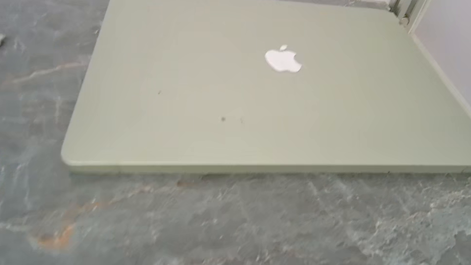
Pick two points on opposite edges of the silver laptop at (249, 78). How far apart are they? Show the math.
Actual span ≈ 30.3 cm
Edges: (84, 78), (440, 79)
Apparent span = √((440 − 84)² + (79 − 78)²) = 356 px
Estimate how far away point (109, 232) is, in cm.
17.6
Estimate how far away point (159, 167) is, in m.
0.197
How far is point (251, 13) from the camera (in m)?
0.339
